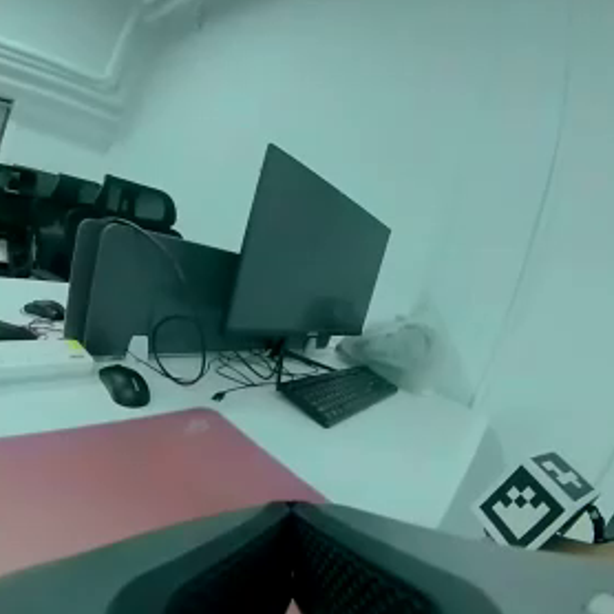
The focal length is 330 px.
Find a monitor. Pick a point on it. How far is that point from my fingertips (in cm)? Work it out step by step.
Where the fingertips would meet: pixel (310, 491), depth ≈ 11.0 cm
Monitor: pixel (312, 255), depth ≈ 73.0 cm
Ahead = object depth − fingertip depth = 73.0 − 11.0 = 62.0 cm
Right of the fingertips ≈ 4.8 cm
Down from the fingertips ≈ -24.1 cm
Distance = √(ahead² + right² + down²) = √(62.0² + 4.8² + (-24.1)²) = 66.7 cm
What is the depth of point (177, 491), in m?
0.34
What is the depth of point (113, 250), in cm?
50.5
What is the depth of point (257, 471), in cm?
42.7
